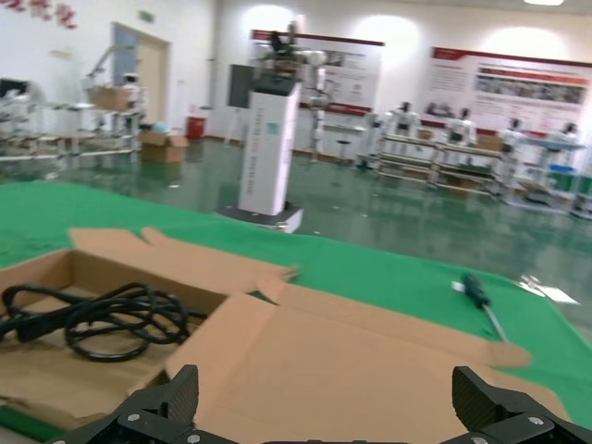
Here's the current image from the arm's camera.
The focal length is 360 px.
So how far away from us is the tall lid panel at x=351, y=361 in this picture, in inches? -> 13.5 in
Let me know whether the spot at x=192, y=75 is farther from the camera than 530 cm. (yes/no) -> yes
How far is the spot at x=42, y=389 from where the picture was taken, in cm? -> 31.6 cm
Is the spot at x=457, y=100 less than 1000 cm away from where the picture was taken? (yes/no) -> yes
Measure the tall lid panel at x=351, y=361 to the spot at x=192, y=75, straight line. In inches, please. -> 294.2 in
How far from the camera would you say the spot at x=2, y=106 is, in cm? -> 382.8 cm
